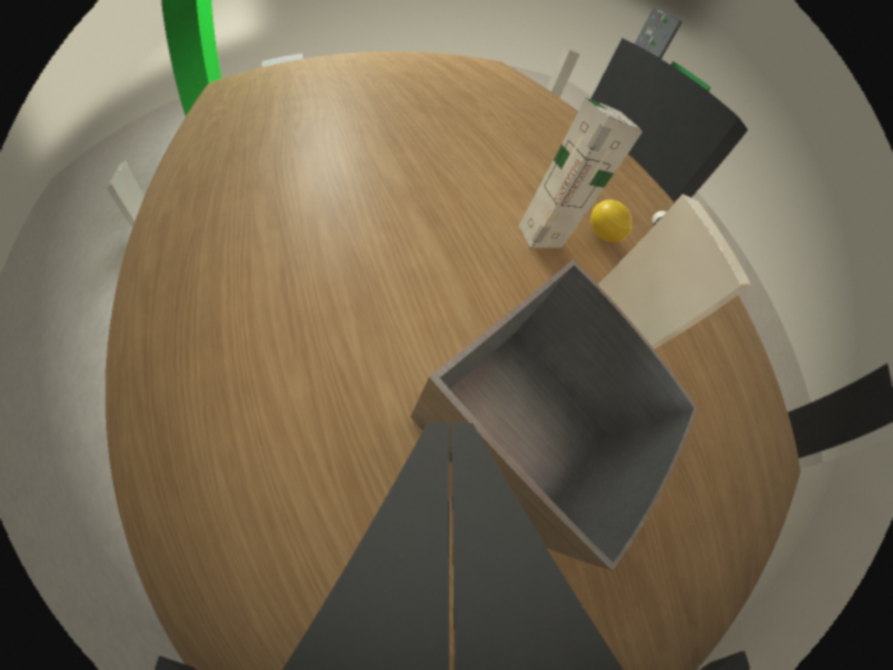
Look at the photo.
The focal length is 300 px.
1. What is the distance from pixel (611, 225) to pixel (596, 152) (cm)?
16.3
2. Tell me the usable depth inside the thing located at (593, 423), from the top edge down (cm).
11.4
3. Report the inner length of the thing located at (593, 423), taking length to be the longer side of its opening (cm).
14.8
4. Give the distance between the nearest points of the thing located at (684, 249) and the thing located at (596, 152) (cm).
8.6
